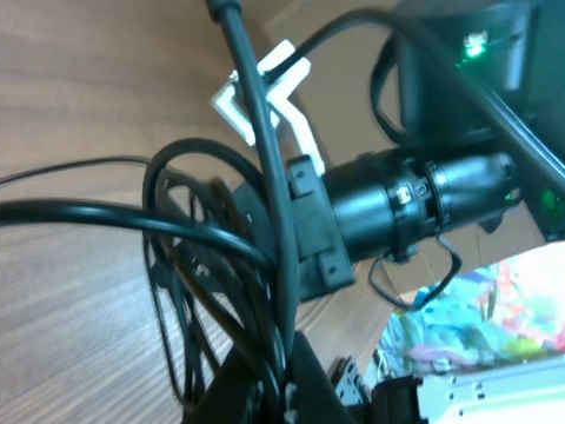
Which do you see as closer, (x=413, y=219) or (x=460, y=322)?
(x=413, y=219)

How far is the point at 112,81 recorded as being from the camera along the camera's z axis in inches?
18.75

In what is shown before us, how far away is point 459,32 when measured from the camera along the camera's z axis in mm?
155

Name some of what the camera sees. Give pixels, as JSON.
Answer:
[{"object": "cords", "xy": [215, 236]}]

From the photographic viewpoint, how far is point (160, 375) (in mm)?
368

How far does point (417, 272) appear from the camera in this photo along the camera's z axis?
0.940 m

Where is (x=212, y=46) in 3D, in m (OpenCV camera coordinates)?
(-0.134, -0.316, 0.725)

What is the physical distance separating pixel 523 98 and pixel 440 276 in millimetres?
814

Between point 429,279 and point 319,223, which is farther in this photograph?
point 429,279

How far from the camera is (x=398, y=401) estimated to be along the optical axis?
42.5cm

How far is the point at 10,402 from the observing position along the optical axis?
0.875ft

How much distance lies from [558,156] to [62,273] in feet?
1.205

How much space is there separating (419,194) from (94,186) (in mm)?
334

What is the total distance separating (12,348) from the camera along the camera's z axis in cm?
28.1

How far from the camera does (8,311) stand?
28.8 centimetres

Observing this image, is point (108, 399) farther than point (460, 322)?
No

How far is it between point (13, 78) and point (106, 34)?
17.3 cm

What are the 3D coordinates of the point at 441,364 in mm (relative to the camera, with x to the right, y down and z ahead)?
(1009, 967, 2423)
